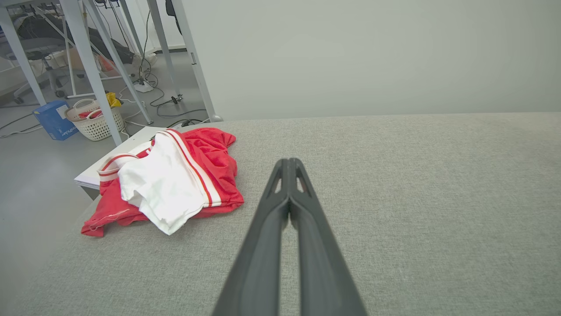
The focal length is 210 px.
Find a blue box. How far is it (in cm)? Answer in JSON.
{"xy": [61, 128], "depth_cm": 121.4}
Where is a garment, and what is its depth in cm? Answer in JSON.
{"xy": [174, 180], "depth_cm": 26.1}
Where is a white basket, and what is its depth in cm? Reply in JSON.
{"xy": [92, 127], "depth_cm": 113.5}
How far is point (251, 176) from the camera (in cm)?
31.9
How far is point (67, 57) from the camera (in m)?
1.707
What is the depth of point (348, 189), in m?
0.282
